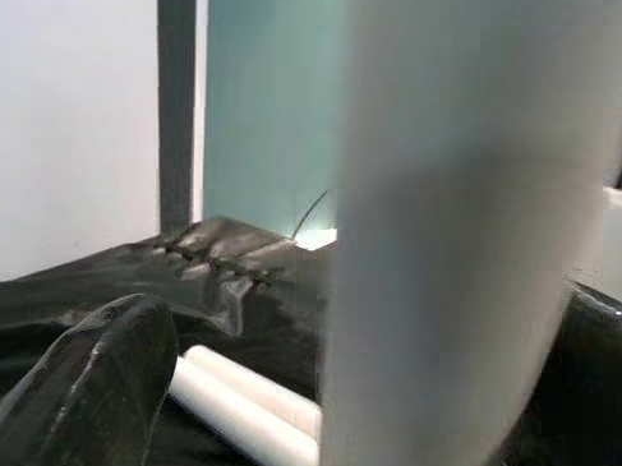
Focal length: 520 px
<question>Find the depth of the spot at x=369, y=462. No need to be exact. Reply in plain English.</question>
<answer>In this image, the depth of the spot at x=369, y=462 is roughly 7 centimetres.</answer>
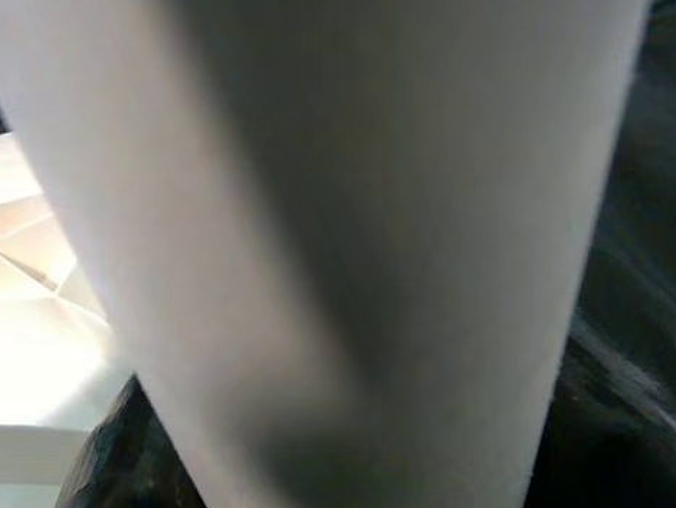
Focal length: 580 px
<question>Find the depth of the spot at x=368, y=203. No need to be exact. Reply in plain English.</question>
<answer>In this image, the depth of the spot at x=368, y=203 is roughly 5 centimetres.</answer>
